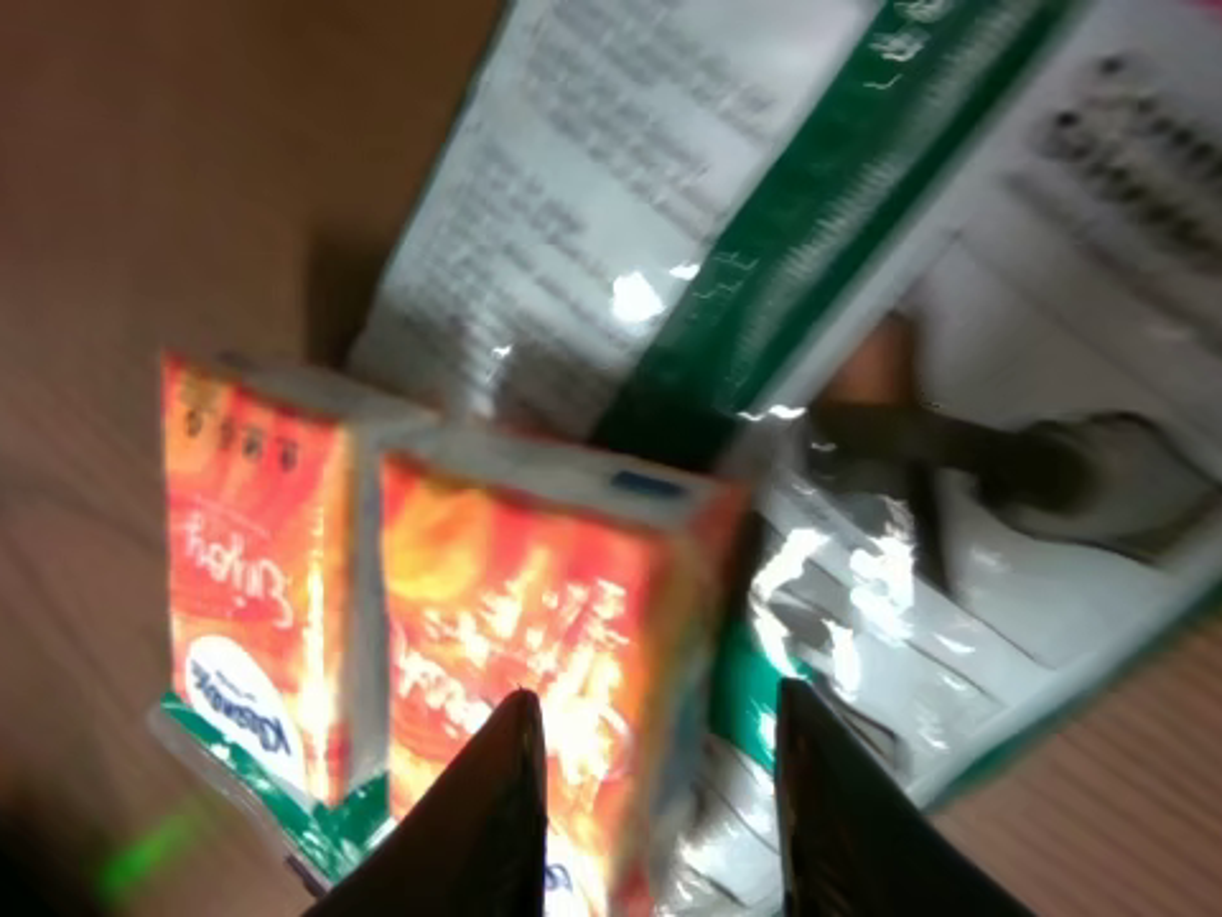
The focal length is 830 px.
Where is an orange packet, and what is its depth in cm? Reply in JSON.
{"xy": [273, 431], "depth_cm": 13.5}
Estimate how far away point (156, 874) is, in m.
0.275
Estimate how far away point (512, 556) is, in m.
0.114
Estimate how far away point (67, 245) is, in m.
0.206
